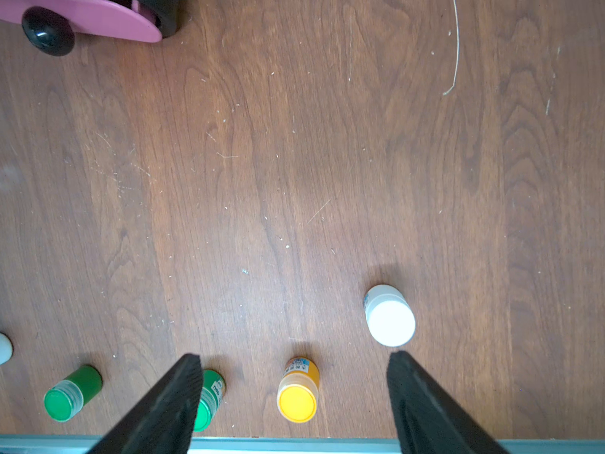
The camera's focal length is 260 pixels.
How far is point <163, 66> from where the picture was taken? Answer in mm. 222
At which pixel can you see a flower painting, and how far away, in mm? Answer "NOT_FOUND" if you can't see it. NOT_FOUND
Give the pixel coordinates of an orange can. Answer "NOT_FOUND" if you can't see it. <297, 402>
